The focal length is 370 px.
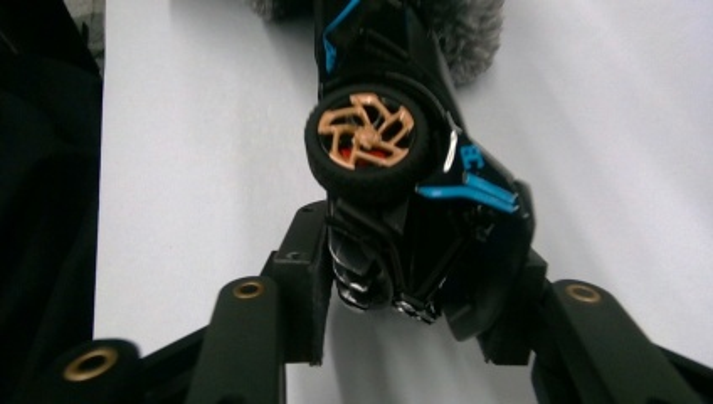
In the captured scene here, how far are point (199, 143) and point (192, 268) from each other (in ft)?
0.170

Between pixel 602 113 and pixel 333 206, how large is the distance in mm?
133

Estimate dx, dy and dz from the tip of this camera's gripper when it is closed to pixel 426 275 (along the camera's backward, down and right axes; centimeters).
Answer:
(4.2, 0.8, 0.5)

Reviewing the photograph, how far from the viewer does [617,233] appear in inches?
4.84

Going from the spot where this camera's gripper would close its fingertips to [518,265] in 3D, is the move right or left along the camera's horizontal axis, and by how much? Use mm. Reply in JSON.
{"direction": "right", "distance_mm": 19}

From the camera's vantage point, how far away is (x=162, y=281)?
0.123 meters

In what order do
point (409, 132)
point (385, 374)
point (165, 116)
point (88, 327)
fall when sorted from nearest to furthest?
point (409, 132)
point (385, 374)
point (165, 116)
point (88, 327)

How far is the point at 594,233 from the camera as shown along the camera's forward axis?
123 millimetres

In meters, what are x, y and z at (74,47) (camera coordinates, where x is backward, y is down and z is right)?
(-0.396, -0.168, -0.307)

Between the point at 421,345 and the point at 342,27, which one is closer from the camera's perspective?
the point at 342,27

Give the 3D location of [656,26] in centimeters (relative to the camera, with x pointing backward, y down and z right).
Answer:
(-16.4, -7.9, 13.5)

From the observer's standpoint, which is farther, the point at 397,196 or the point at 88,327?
the point at 88,327

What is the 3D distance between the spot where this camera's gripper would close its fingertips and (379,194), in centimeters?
5.2

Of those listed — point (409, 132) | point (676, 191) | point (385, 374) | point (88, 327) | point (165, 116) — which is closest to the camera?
point (409, 132)

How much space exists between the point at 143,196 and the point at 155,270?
0.031 m

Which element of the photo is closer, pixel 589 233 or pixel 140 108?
pixel 589 233

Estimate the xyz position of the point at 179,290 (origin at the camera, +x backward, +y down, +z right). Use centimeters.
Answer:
(-12.1, 2.9, -5.9)

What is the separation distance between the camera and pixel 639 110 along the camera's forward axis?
0.474 feet

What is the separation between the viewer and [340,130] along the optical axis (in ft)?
0.198

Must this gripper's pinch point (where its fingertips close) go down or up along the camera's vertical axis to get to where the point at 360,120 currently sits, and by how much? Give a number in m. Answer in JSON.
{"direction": "up", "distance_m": 0.020}

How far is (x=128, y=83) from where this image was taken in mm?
163

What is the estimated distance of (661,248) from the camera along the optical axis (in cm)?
12.0

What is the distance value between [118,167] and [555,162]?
16.9 cm

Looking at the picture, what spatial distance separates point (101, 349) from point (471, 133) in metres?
0.131

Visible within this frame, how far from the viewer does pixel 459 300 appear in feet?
0.244

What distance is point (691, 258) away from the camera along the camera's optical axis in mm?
118

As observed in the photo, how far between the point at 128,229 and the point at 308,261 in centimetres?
9.5
